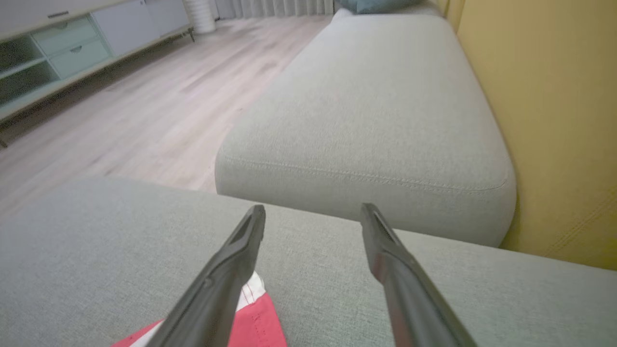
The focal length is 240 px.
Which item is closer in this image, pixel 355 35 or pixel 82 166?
pixel 355 35

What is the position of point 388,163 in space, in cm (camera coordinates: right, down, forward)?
(13.2, -4.9, 39.2)

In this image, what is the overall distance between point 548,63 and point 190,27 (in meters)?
3.119

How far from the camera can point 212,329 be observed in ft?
0.192

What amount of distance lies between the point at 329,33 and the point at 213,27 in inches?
103.88

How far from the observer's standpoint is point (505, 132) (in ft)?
1.521

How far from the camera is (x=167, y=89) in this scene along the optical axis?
5.377ft

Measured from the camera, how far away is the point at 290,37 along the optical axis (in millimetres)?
2308

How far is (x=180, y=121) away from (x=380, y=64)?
44.21 inches

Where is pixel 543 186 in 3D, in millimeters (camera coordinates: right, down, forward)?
(357, -9, 346)

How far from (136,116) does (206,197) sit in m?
1.447

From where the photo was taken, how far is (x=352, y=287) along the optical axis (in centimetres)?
22.0

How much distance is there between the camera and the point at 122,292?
233 mm

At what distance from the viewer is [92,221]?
31.7 centimetres

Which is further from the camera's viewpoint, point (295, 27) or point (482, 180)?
point (295, 27)

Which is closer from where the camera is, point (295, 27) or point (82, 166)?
point (82, 166)

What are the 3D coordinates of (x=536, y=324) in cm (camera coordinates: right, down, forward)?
(18.7, 10.9, 18.4)

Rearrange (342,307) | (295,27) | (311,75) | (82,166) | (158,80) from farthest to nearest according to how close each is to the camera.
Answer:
1. (295,27)
2. (158,80)
3. (82,166)
4. (311,75)
5. (342,307)

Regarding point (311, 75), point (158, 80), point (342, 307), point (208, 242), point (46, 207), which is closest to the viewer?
point (342, 307)

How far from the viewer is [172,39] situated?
2645 millimetres

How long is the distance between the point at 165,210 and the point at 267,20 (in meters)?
3.523

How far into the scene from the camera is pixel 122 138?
1.227 metres

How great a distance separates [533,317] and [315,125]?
0.400m
